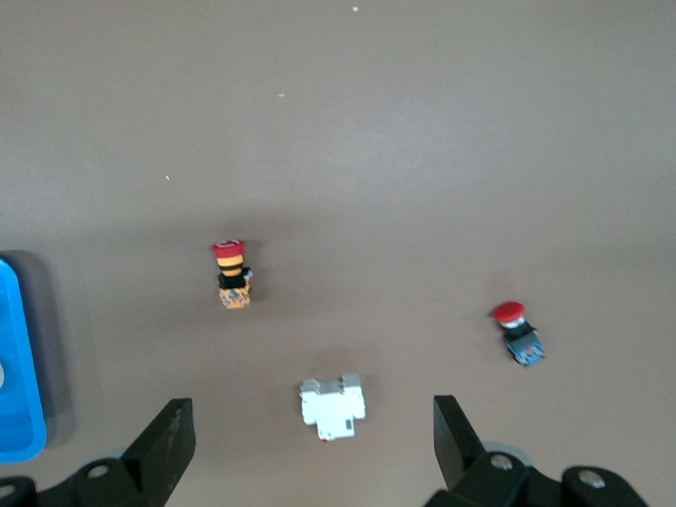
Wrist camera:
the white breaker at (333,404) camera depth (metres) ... 0.508
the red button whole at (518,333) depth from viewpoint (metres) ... 0.509
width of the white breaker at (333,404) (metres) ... 0.080
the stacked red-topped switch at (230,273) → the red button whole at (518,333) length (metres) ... 0.361
